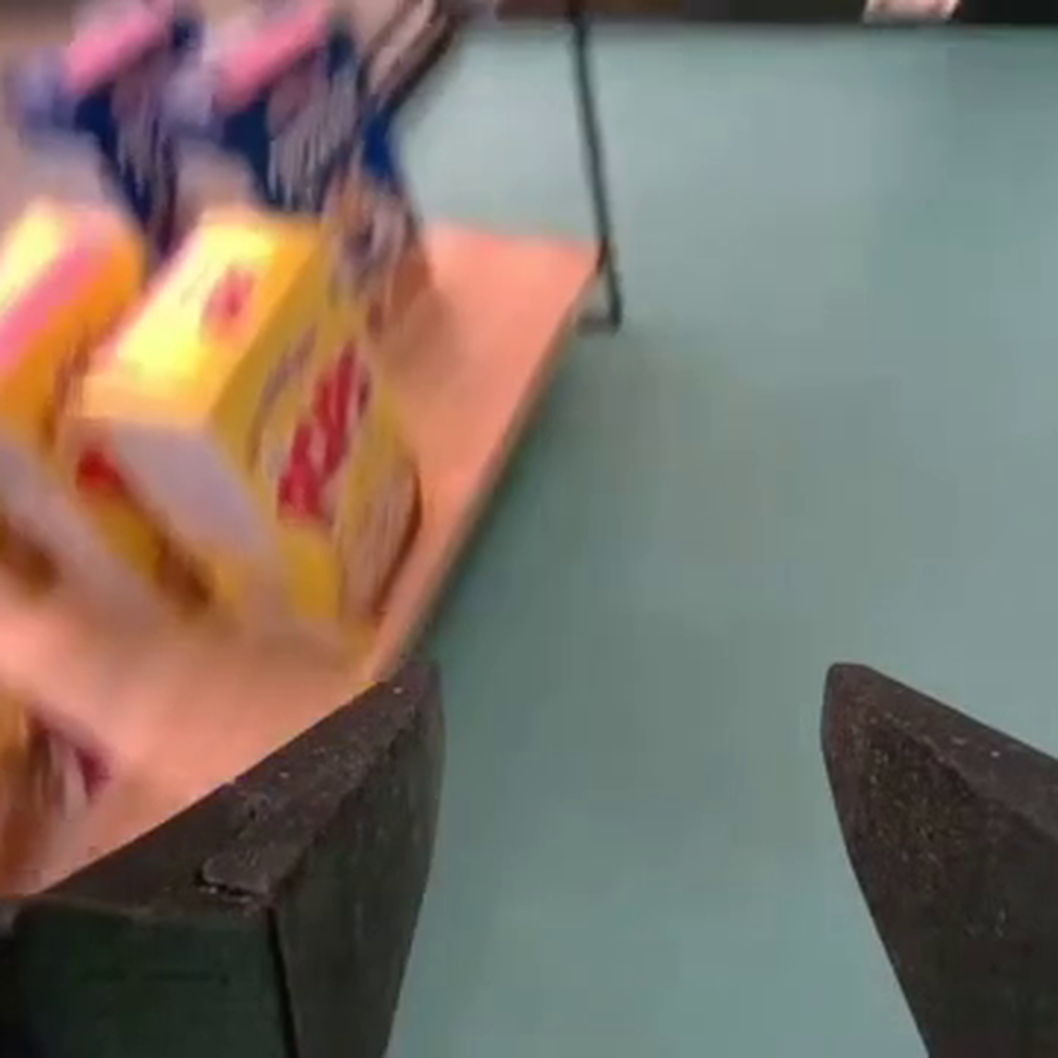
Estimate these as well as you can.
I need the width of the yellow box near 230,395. 75 mm.
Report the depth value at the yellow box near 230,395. 231 mm.
